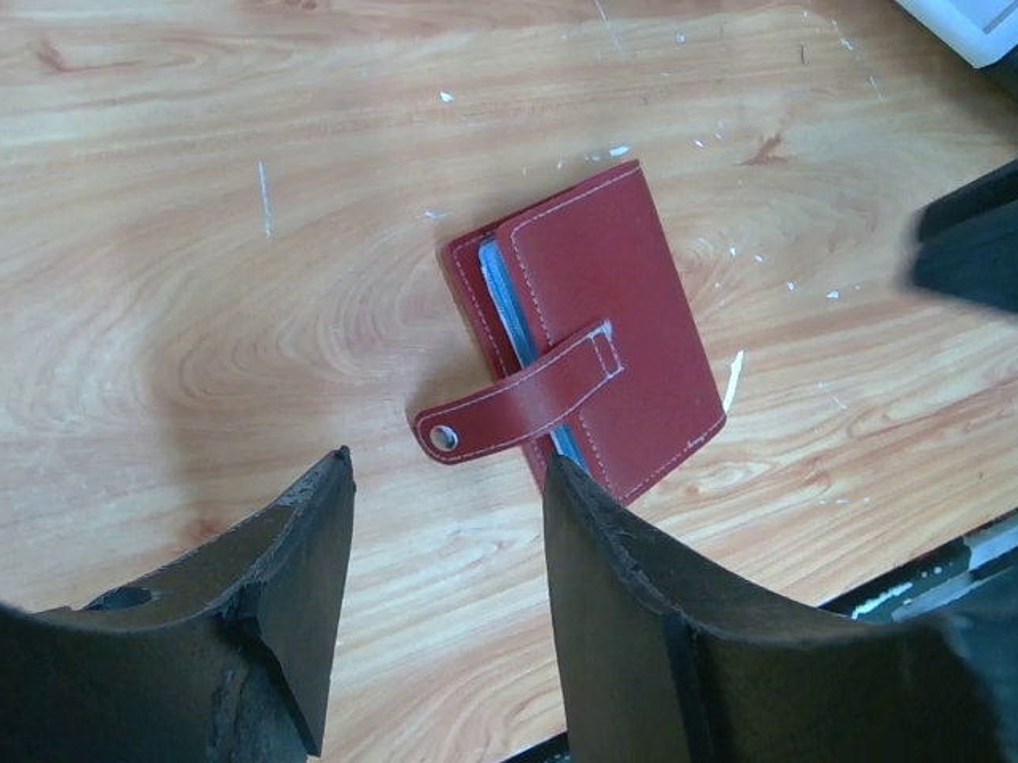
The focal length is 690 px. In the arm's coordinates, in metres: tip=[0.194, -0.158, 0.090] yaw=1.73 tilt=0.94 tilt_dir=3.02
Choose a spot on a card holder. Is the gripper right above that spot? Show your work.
Card holder: at (619, 382)
Spot straight below the gripper: (361, 439)
Gap right in the image ≈ 0.081 m
Gap up in the image ≈ 0.020 m
Image right, in the arm's axes = (cos(yaw), sin(yaw)) = (cos(1.73), sin(1.73)) = (-0.159, 0.987)
Image up, in the arm's axes = (-sin(yaw), cos(yaw)) = (-0.987, -0.159)
Move = gap right × image right + gap up × image up = 0.081 × (-0.159, 0.987) + 0.020 × (-0.987, -0.159) = (-0.033, 0.077) m
New position = tip + move = (0.194, -0.158) + (-0.033, 0.077) = (0.161, -0.081) m
Length of the move = √((-0.033)² + 0.077²) = 0.084 m
Lined up (within 0.02 m)? 0.084 ≥ 0.02, so no
